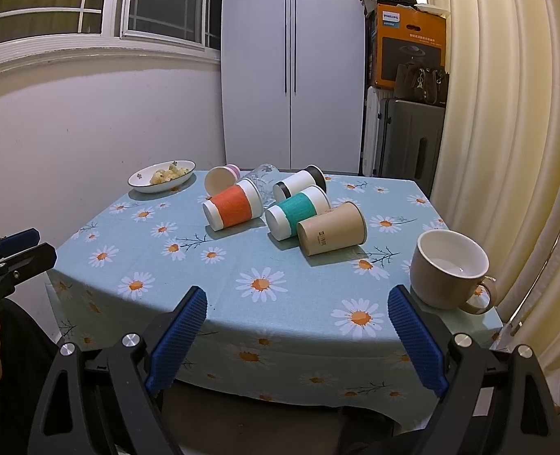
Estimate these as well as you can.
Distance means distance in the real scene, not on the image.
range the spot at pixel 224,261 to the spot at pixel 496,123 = 1135 millimeters
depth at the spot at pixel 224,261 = 367 millimeters
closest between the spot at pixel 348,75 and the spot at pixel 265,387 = the spot at pixel 265,387
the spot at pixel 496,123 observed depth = 681 millimeters
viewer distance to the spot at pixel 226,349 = 295 millimeters
